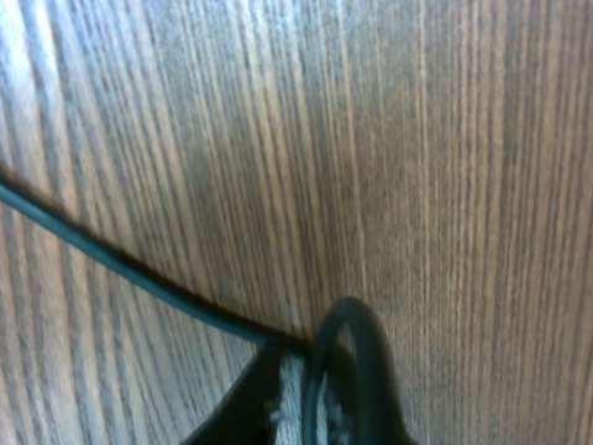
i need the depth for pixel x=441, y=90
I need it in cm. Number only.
8.7
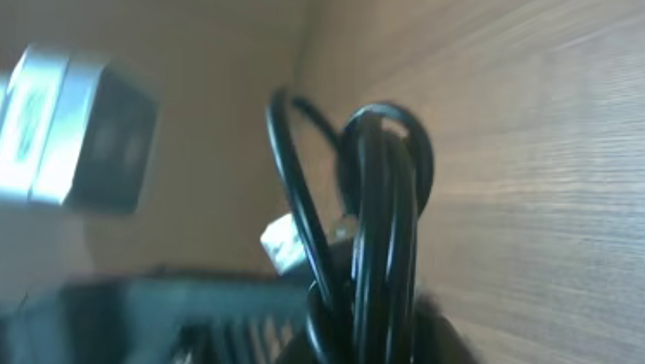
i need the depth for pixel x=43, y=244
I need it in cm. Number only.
15.9
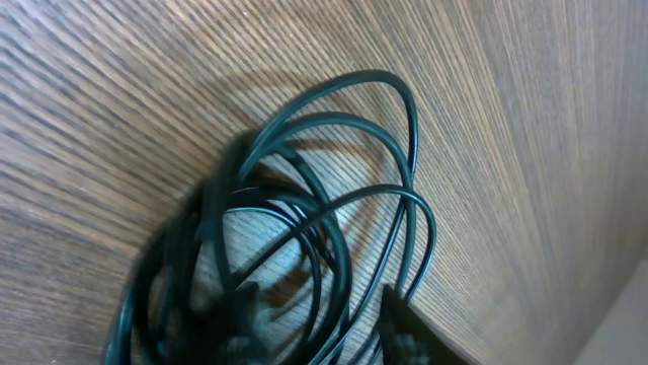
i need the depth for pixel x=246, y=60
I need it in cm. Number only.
9.8
